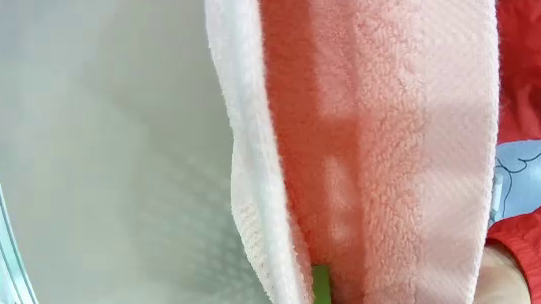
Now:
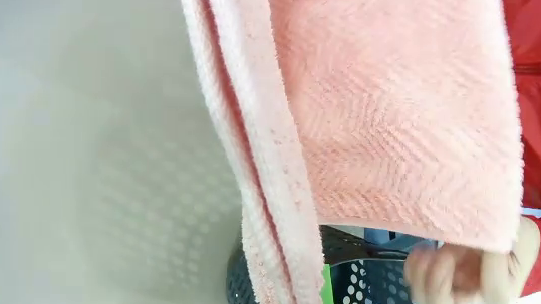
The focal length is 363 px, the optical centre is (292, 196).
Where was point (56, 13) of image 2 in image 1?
[103, 0]
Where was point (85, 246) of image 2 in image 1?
[133, 240]
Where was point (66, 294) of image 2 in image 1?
[111, 288]
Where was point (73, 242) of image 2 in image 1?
[121, 236]
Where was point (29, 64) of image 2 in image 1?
[75, 53]
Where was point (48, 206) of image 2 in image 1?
[95, 199]
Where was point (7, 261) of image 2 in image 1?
[50, 254]
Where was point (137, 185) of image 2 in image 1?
[189, 179]
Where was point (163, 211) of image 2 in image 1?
[216, 206]
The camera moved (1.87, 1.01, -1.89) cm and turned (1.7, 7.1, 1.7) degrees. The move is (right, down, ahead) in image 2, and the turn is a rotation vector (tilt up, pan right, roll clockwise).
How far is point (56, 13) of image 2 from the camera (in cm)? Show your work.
Same point in image 1: (103, 0)
Lens distortion: too large to triangulate
Estimated depth ≈ 33.3 cm
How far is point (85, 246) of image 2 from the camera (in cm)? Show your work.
Same point in image 1: (133, 240)
Lens distortion: too large to triangulate
Estimated depth ≈ 42.2 cm
